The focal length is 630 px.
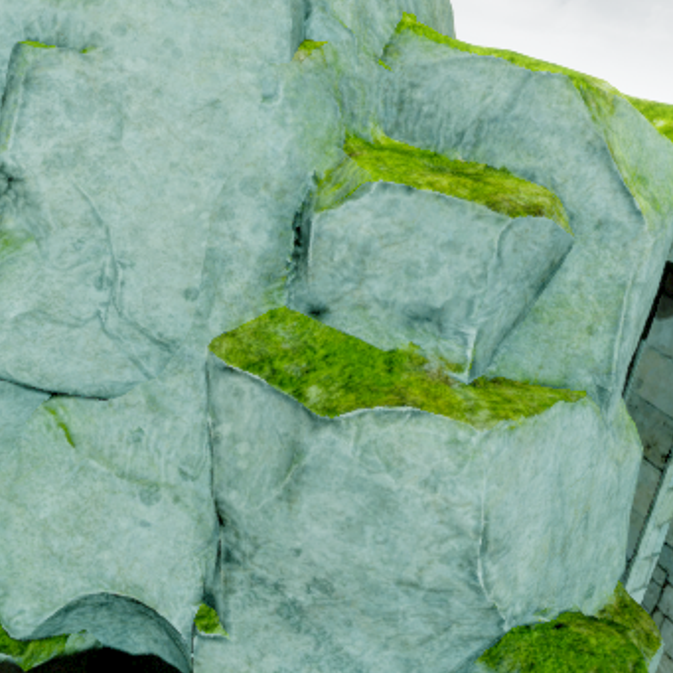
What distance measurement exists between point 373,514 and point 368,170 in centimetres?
208

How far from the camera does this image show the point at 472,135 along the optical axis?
14.6ft

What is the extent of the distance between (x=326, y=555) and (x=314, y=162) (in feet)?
8.13

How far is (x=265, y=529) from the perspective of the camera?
13.2ft

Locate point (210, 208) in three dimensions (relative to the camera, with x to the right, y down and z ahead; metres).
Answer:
(-0.83, -0.88, 4.23)

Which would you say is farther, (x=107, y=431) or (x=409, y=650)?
(x=107, y=431)

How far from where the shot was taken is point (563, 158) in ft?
14.0

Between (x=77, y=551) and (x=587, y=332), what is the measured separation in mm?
3888

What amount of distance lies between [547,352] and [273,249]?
81.2 inches

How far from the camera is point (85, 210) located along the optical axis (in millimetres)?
4137

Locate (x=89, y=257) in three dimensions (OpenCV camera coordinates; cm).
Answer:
(-158, -55, 425)

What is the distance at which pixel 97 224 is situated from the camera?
4162 millimetres

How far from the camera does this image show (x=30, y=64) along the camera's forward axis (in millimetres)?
3858

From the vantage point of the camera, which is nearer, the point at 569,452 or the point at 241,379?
the point at 241,379

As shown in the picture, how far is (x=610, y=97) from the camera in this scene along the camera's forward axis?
448 cm

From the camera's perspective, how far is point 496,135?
4.39 metres

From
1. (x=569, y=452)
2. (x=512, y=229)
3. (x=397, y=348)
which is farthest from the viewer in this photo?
(x=569, y=452)

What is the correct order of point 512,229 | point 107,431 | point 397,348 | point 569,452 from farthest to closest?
point 107,431 > point 569,452 > point 397,348 > point 512,229

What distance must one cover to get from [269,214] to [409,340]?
4.09 ft

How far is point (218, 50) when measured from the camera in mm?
3937

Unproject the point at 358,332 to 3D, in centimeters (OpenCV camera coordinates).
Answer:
(16, -5, 411)

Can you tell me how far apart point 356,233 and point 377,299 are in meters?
0.44

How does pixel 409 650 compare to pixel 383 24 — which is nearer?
pixel 409 650
